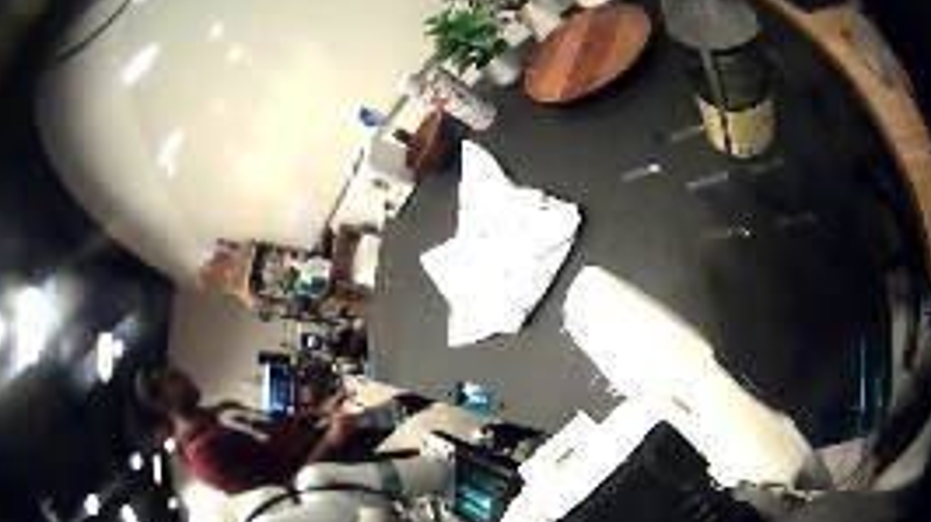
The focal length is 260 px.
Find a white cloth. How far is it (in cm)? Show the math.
Location: (495, 271)
Edge pixels: (461, 345), (520, 188)
Apparent size = sqrt((520 - 461)**2 + (345 - 188)**2) = 168 px
Actual size ~ 27.3 cm
Depth = focal length * actual size / apparent size = 260 * 27.3 / 168 = 42.2 cm
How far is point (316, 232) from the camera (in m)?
1.729
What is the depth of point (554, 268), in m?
0.345
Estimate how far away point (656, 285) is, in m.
0.254
